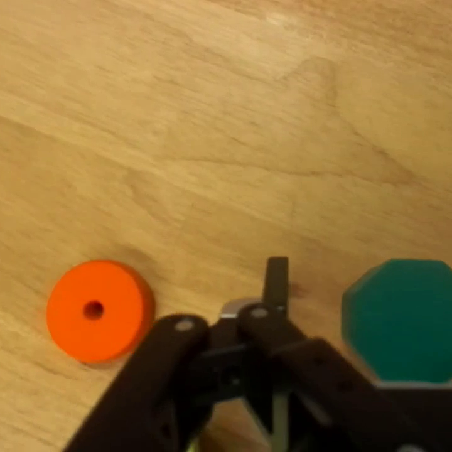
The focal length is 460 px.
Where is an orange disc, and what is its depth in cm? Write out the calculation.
Position in the image: (100, 308)
Endpoints: (67, 352), (131, 268)
Size in pixels = √((131 - 67)² + (352 - 268)²) = 106 px
Physical size ≈ 3.7 cm
Distance = focal length × physical size / size in pixels = 460 × 3.7 / 106 = 16.1 cm
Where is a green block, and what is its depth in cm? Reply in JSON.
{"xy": [410, 303], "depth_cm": 13.3}
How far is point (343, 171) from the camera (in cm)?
18.1
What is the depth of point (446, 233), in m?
0.177
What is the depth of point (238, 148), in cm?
18.3
